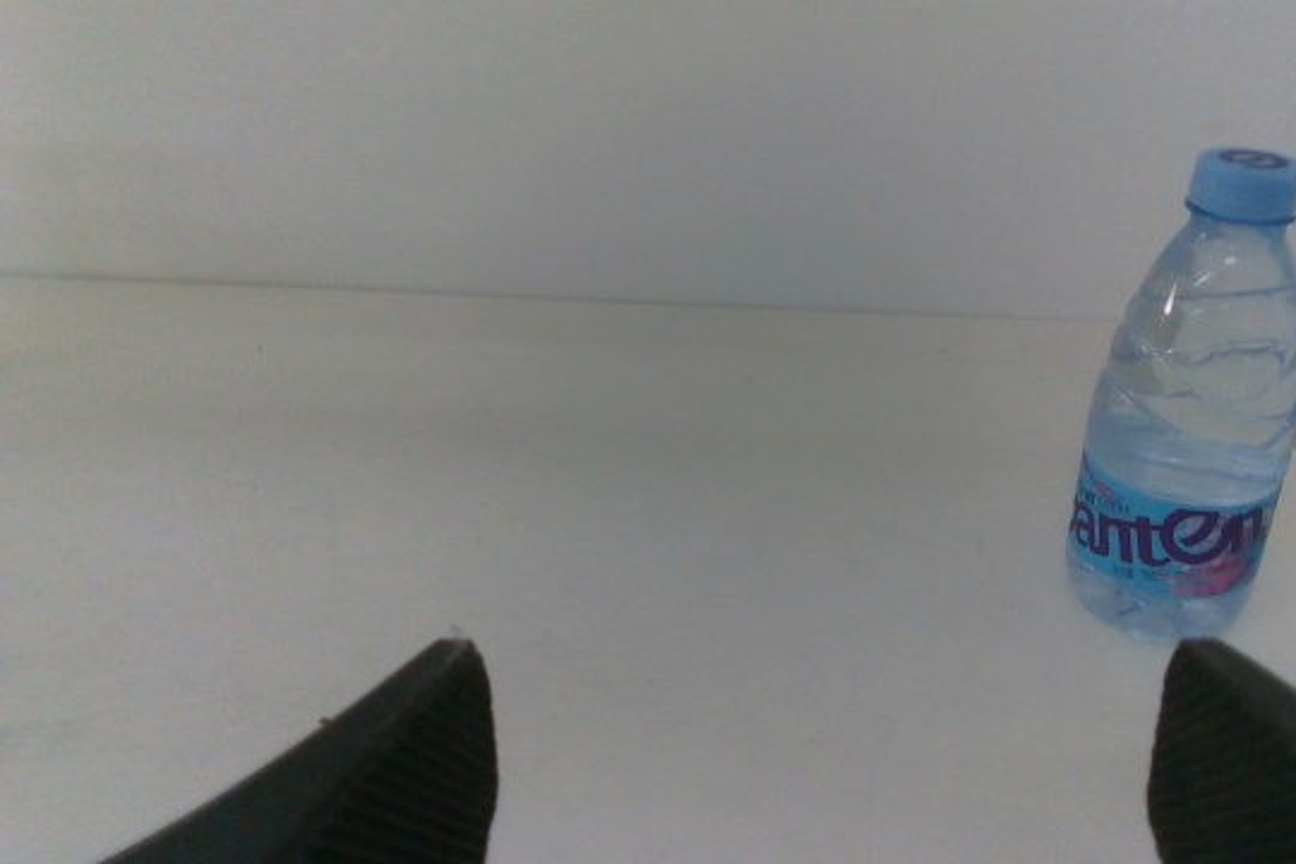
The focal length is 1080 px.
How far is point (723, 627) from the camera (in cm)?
38.2
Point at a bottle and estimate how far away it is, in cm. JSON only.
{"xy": [1196, 394], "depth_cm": 34.5}
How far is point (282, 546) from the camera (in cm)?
41.9
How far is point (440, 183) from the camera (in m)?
0.617
